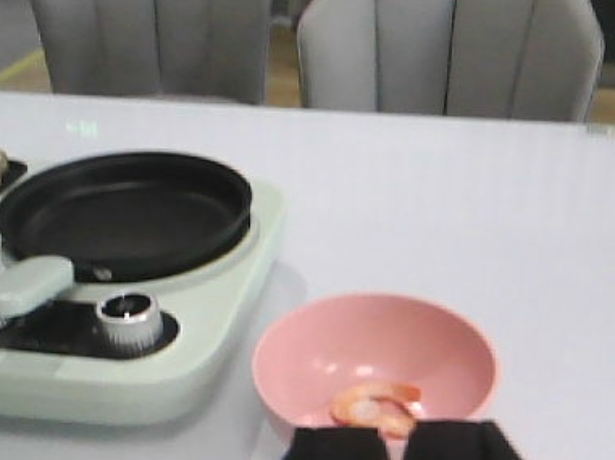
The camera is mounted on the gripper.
Prompt: Depth of the spot at <355, 183> from the viewer? Give it in centimeters. Number only.
Response: 75.2

Prompt: How far into the scene is the spot at <372, 81>, counting from the camera? Give it in centimeters. Number only.
Response: 133.1

Prompt: Identify the one closer to the camera: the spot at <155, 410> or the spot at <564, 31>.
Response: spot at <155, 410>

Prompt: Taking depth into account, what's the distance between the spot at <355, 183> and the spot at <155, 410>? Give it in centimeters. Number only.
Response: 37.8

